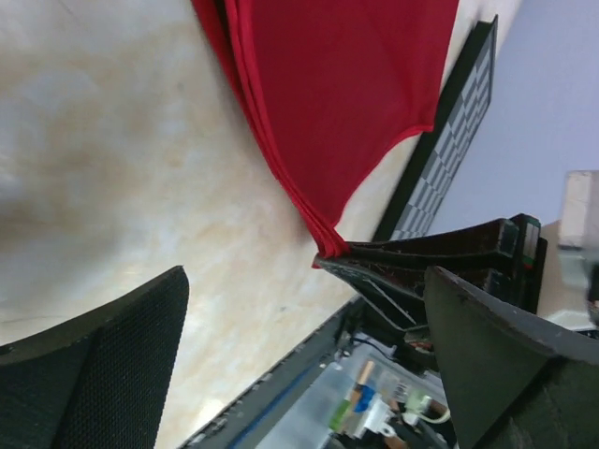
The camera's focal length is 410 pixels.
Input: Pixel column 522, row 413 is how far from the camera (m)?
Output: 0.080 m.
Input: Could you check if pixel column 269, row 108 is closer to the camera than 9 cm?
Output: No.
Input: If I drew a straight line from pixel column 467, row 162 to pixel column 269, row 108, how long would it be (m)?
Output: 0.705 m.
